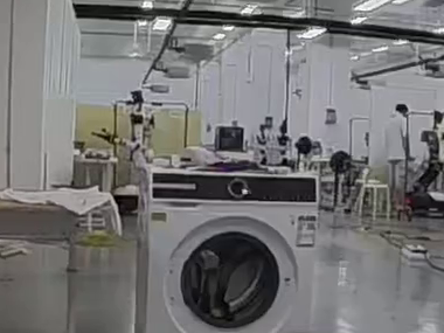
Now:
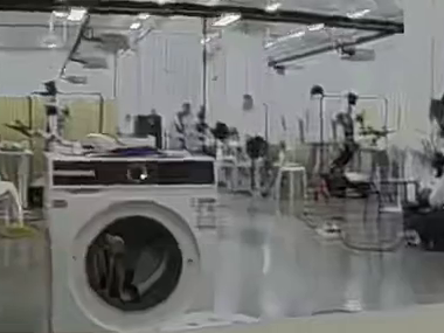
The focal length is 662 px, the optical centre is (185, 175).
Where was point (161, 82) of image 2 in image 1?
[244, 94]
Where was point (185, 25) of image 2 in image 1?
[269, 36]
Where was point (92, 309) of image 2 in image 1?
[186, 324]
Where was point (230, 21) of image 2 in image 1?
[315, 34]
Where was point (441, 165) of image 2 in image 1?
out of view
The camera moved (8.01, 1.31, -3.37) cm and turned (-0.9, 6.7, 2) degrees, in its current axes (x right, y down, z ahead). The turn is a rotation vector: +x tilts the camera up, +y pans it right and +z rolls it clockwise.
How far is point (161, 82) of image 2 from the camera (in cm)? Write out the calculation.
Match in image 1: (244, 94)
Lens distortion: small
Without the rotation = (244, 94) rotated by (0.9, -6.7, -2) degrees = (163, 83)
Parallax in x = 163 - 161 = 2 px, too small to triangulate
Depth ≈ 857.5 cm
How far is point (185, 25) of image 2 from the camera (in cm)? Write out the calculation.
Match in image 1: (269, 36)
Lens distortion: small
Without the rotation = (269, 36) rotated by (0.9, -6.7, -2) degrees = (186, 25)
Parallax in x = 186 - 185 = 1 px, too small to triangulate
Depth ≈ 861.1 cm
